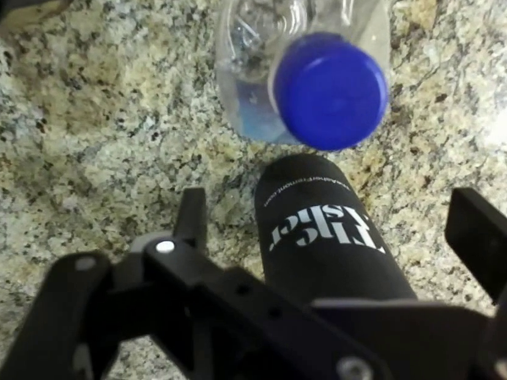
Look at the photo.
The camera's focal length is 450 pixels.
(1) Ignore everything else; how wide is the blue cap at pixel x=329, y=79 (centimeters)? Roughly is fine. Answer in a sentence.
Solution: For the blue cap at pixel x=329, y=79, the width is 3 centimeters.
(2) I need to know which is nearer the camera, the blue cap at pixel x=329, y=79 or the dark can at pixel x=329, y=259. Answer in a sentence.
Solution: Between the blue cap at pixel x=329, y=79 and the dark can at pixel x=329, y=259, the lens is nearest to the blue cap.
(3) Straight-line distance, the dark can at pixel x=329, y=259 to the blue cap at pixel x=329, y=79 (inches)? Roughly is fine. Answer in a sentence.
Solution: The straight-line distance between the dark can at pixel x=329, y=259 and the blue cap at pixel x=329, y=79 is 5 inches.
